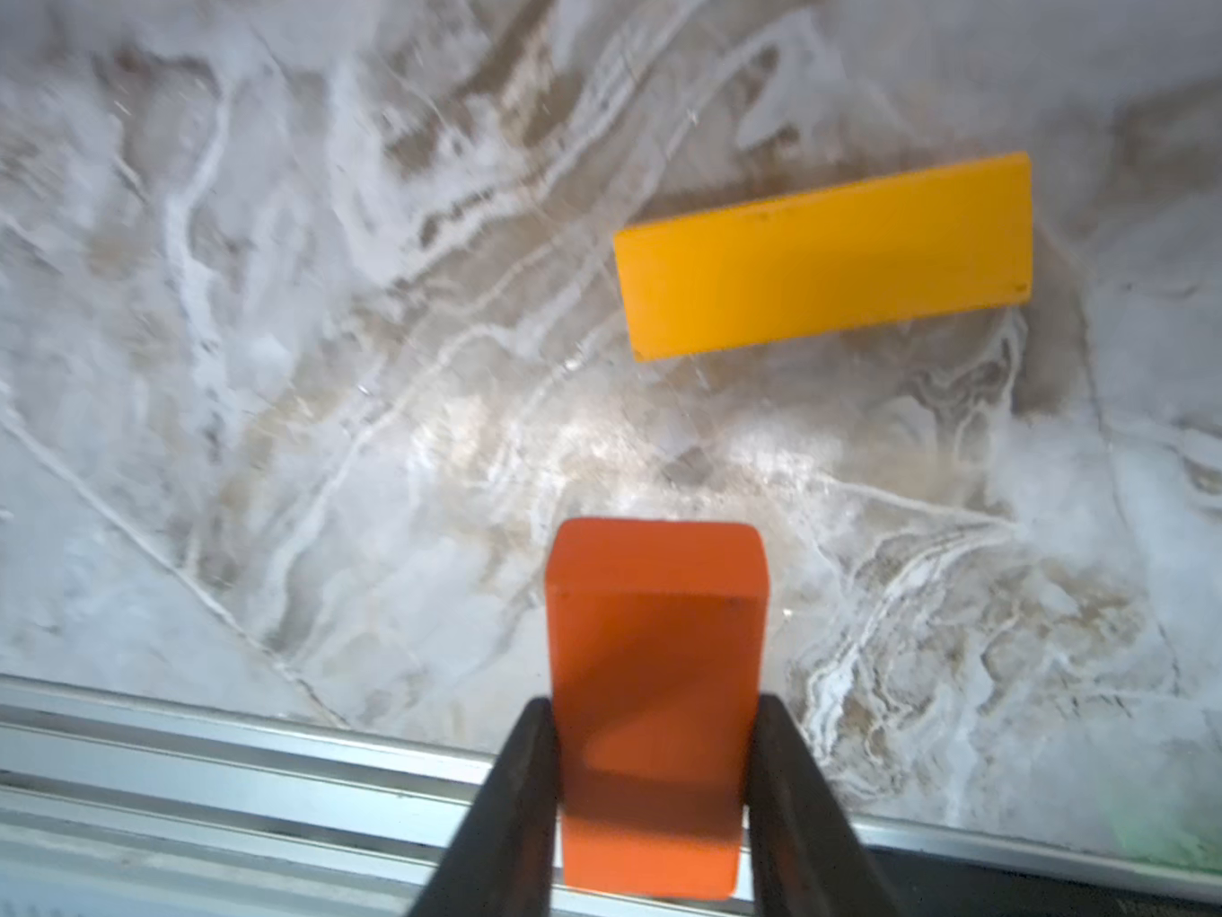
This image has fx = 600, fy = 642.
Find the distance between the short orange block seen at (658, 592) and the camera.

~7.7 centimetres

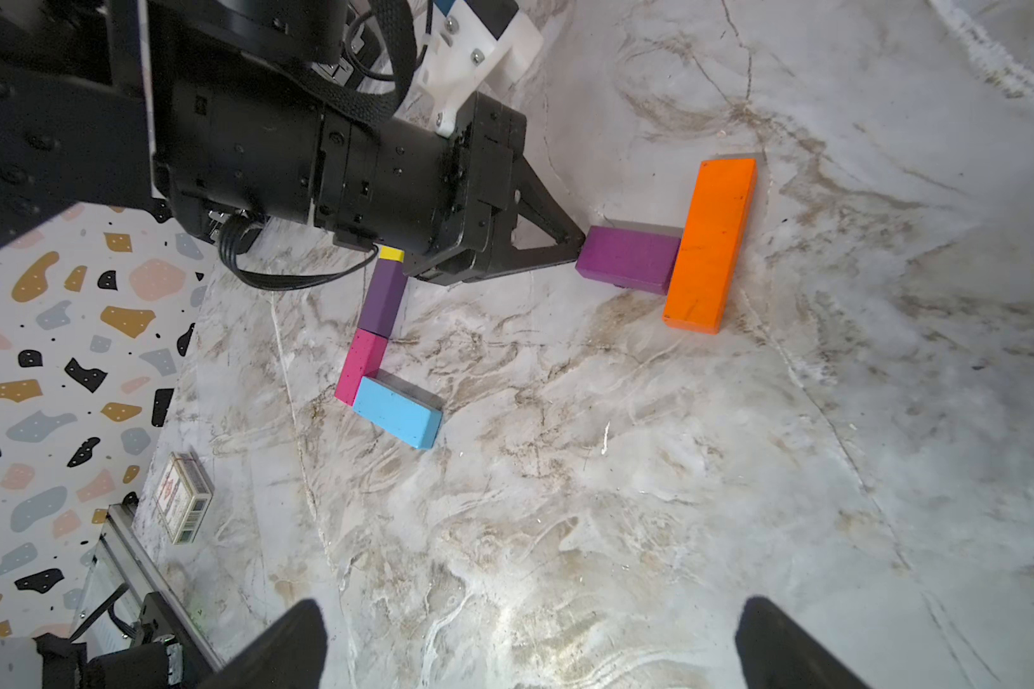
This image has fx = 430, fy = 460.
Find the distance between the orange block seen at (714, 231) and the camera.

~23.0 centimetres

